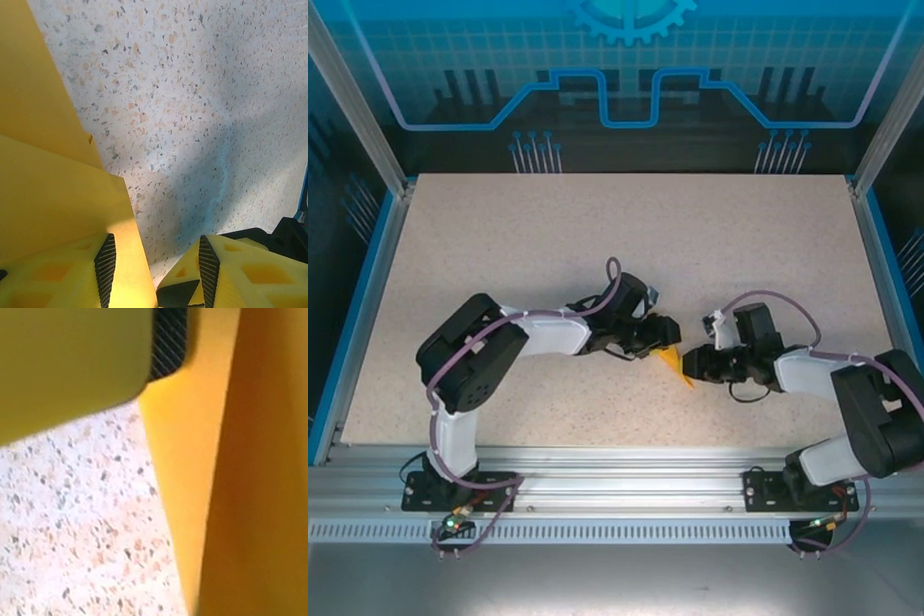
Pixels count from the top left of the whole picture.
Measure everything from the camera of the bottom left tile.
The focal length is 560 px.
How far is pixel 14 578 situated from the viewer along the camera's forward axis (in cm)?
19.8

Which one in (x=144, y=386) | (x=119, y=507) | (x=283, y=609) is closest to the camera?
(x=144, y=386)

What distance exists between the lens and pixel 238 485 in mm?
108

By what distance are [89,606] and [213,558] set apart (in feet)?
0.199

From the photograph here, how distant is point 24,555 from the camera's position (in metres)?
0.192

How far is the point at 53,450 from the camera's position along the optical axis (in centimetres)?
17.4

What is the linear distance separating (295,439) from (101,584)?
0.079m

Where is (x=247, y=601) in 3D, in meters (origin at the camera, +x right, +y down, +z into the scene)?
(0.019, 0.027, 0.109)

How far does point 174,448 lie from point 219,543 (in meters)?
0.023

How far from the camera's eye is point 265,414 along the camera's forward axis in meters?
0.103

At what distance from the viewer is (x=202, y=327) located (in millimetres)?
107

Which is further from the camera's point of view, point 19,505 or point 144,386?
point 19,505

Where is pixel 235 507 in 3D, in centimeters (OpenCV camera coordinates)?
(1.6, 0.9, 10.9)

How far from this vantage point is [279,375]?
100 mm

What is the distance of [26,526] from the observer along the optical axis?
19.0cm

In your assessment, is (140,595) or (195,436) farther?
(140,595)
